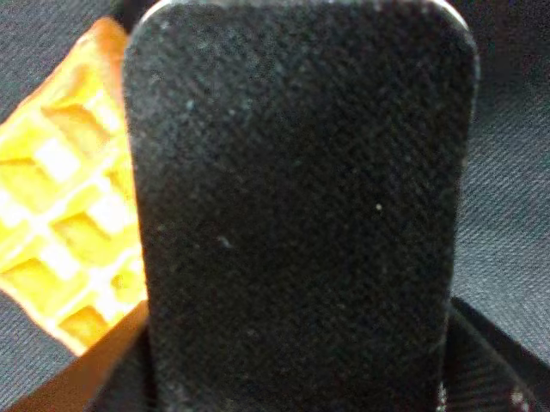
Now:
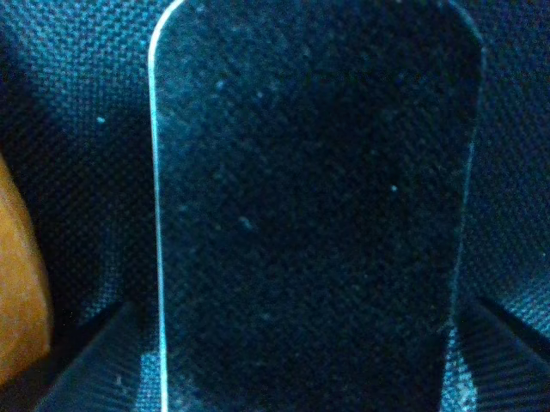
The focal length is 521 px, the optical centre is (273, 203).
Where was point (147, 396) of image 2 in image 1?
hidden
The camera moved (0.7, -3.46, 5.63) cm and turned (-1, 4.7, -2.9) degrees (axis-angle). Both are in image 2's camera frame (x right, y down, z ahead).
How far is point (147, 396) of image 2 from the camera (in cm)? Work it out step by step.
Same point in image 1: hidden, so can't triangulate
Depth by eye: about 13.7 cm
